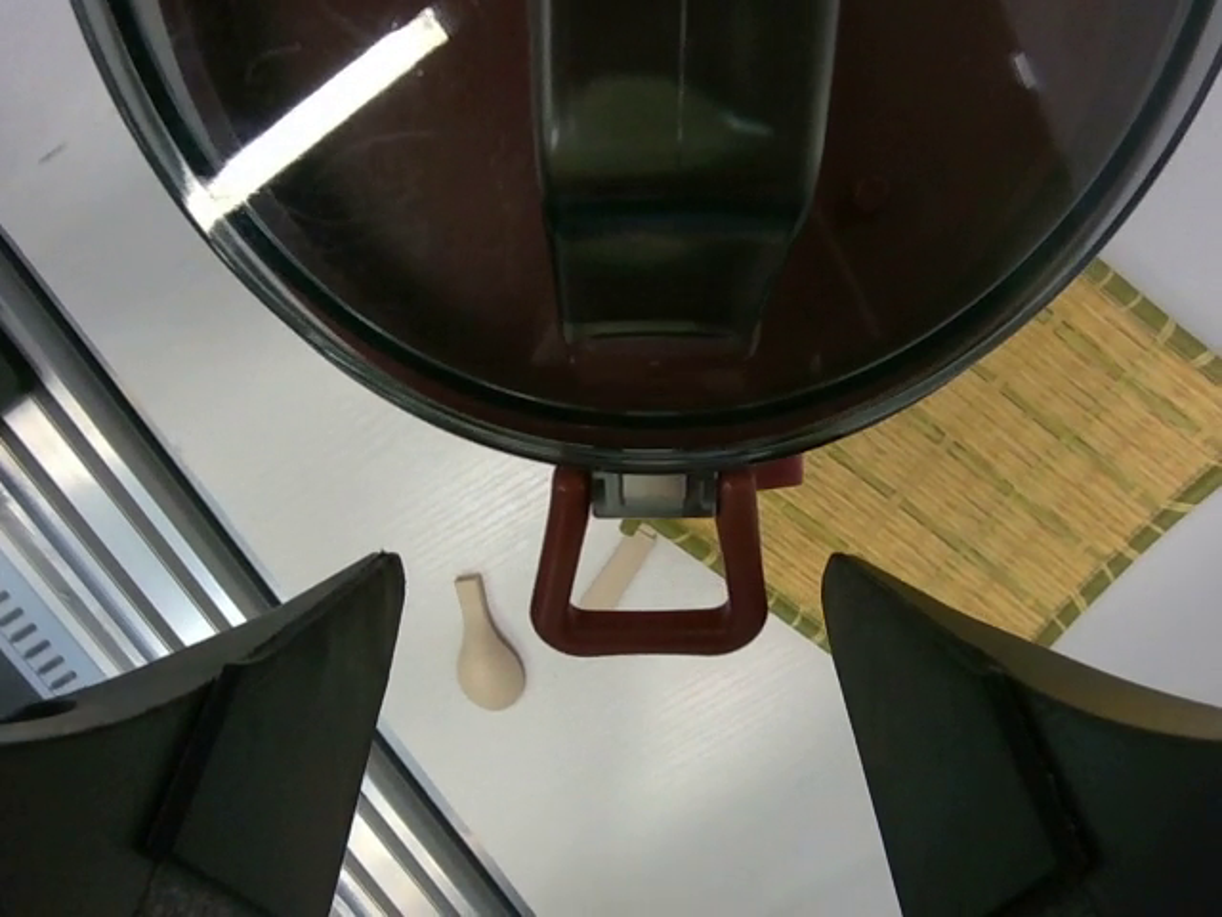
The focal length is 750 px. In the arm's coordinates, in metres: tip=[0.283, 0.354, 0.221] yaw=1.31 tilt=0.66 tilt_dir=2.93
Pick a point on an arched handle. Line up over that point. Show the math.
Arched handle: pixel (707, 631)
Where the gripper would land: (609, 564)
Offset right in the picture ≈ 0.018 m
Offset up in the picture ≈ -0.003 m
Picture right, in the arm's axes = (cos(yaw), sin(yaw)) = (cos(1.31), sin(1.31)) = (0.258, 0.966)
Picture up, in the arm's axes = (-sin(yaw), cos(yaw)) = (-0.966, 0.258)
Move = offset right * picture right + offset up * picture up = 0.018 * (0.258, 0.966) + (-0.003) * (-0.966, 0.258) = (0.008, 0.017) m
New position = tip + move = (0.283, 0.354) + (0.008, 0.017) = (0.291, 0.371) m
Length of the move = sqrt(0.008^2 + 0.017^2) = 0.019 m
Lined up before the move (within 0.02 m)? 0.019 < 0.02, so yes
